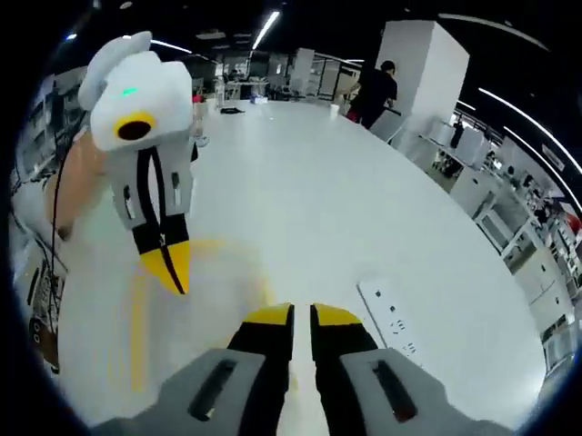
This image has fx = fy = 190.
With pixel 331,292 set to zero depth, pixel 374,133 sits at one hundred thirteen centimetres.
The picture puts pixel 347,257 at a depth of thirty centimetres.
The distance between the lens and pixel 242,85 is three hundred ninety-eight centimetres.
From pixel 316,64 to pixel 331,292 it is six hundred sixty-nine centimetres.
